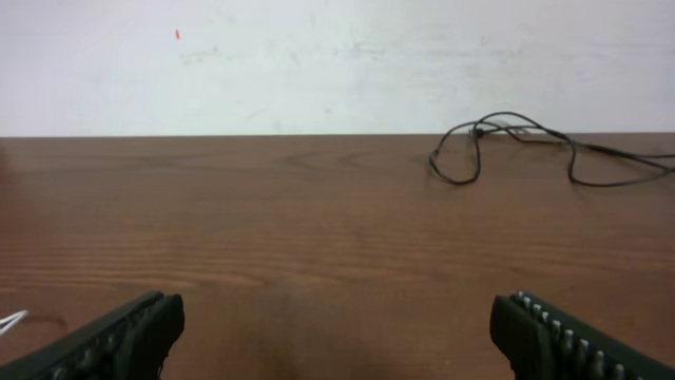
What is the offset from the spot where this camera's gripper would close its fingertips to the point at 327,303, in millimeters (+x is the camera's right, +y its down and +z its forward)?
(-10, 66, 207)

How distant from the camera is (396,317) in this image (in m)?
0.292

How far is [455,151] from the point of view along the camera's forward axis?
0.569 m

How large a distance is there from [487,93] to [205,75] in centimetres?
48.3

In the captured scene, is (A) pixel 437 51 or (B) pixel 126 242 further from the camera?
(A) pixel 437 51

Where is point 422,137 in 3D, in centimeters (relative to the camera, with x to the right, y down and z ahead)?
(14.7, -9.5, 61.4)

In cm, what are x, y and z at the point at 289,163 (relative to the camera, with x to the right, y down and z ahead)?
(-7.8, -4.2, 52.7)

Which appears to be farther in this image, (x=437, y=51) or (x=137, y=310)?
(x=437, y=51)

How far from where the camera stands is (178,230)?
0.386 metres

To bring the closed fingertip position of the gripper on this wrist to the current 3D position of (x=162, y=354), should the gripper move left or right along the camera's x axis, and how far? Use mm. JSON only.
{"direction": "left", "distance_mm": 43}

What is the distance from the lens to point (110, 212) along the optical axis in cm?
41.2

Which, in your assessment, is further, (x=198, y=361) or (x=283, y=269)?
(x=283, y=269)

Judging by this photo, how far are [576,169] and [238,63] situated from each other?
0.555 metres

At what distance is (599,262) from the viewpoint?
34.9cm

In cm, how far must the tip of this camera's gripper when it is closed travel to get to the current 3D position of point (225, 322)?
22.5

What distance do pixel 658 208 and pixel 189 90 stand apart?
2.302ft

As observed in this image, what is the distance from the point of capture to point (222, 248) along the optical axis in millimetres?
361

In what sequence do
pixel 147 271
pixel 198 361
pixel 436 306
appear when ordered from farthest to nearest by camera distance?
pixel 147 271, pixel 436 306, pixel 198 361

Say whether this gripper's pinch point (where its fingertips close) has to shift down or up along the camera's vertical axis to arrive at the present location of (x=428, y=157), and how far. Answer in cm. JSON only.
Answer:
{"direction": "up", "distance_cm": 8.6}

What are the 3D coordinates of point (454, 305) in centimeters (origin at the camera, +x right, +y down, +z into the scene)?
(10.1, 10.2, 30.2)

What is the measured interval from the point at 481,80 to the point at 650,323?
42.3cm

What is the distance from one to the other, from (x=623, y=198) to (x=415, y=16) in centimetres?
39.3

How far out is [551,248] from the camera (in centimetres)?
36.8

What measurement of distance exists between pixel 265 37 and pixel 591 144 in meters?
0.587

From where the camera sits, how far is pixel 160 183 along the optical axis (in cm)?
47.4

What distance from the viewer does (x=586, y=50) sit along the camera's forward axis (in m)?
0.566

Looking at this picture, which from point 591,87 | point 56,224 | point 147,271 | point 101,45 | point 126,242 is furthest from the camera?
point 591,87
